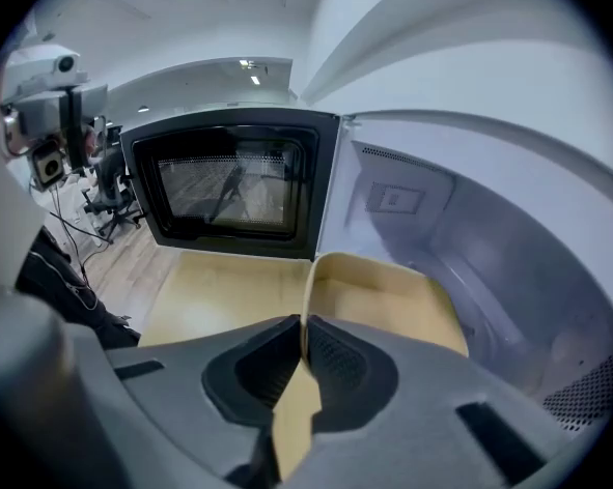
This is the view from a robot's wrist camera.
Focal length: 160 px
point (289, 191) depth - 226 mm
point (409, 252) vs point (228, 114) depth delta - 149 mm
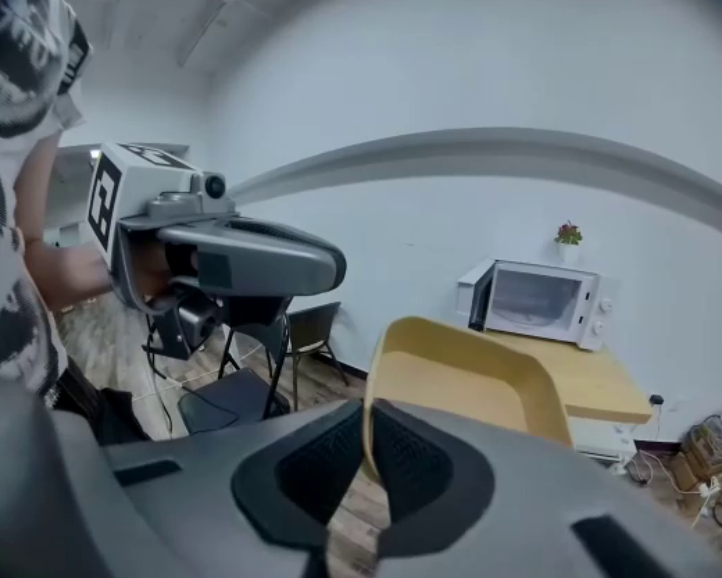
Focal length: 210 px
point (295, 210) depth - 1494 mm
point (461, 145) vs point (546, 306) depth delta - 125 mm
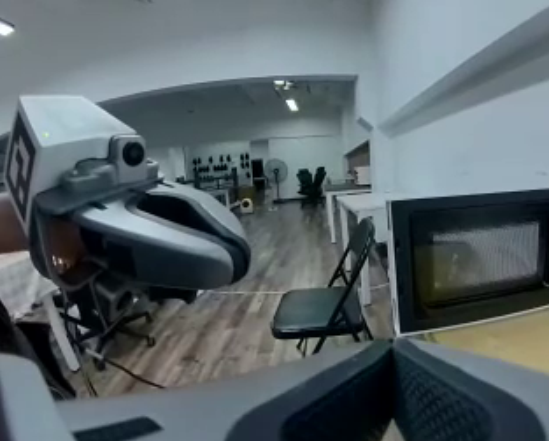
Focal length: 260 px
point (342, 306) depth - 1047 mm
point (216, 118) vs point (465, 58) depth delta - 4284 mm
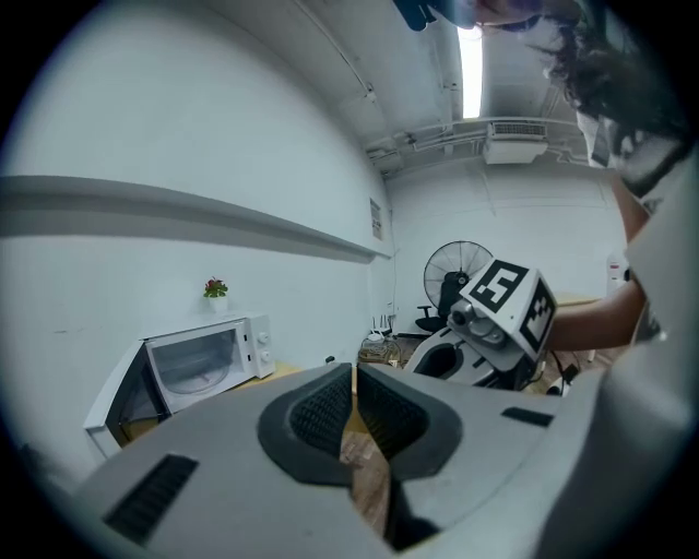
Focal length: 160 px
point (256, 331) depth - 546 mm
point (256, 304) vs point (250, 177) depth delta - 177 mm
